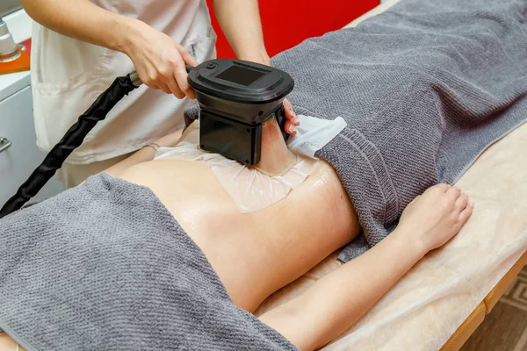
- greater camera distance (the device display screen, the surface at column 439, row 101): The surface at column 439, row 101
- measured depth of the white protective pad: 5 feet
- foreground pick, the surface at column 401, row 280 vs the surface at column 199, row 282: The surface at column 199, row 282
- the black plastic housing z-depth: 4 feet
